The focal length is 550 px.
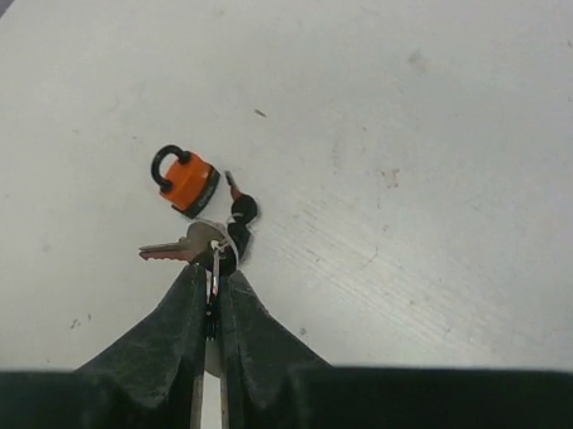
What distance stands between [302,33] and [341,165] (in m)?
0.134

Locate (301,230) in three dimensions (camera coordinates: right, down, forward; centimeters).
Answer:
(1.0, 1.2, 41.7)

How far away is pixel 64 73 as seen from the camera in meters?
0.558

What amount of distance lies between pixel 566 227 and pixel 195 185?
0.841 feet

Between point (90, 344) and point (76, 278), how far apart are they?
6.2 centimetres

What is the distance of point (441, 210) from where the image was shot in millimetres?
391

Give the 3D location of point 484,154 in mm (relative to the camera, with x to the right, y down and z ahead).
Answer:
(135, -42, 395)

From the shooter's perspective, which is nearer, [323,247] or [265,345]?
[265,345]

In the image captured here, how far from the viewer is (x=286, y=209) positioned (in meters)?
0.427

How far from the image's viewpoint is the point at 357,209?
1.346 ft

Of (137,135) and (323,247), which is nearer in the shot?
(323,247)

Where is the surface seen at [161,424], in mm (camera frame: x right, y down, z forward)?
(-14, 24, 61)

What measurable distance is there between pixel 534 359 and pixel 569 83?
0.188 m

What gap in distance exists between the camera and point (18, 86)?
57.5cm

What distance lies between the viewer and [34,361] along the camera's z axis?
45.4cm

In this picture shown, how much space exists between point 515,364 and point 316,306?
0.128 metres

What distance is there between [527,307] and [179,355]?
1.042ft

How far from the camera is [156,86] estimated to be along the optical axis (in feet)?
1.675

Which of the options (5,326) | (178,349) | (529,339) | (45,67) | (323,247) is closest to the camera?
(178,349)

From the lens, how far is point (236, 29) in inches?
19.83

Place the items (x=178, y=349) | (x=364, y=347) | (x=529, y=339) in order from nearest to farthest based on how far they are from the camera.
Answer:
(x=178, y=349) < (x=529, y=339) < (x=364, y=347)

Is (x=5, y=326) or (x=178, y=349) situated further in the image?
(x=5, y=326)

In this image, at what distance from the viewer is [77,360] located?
1.437 ft
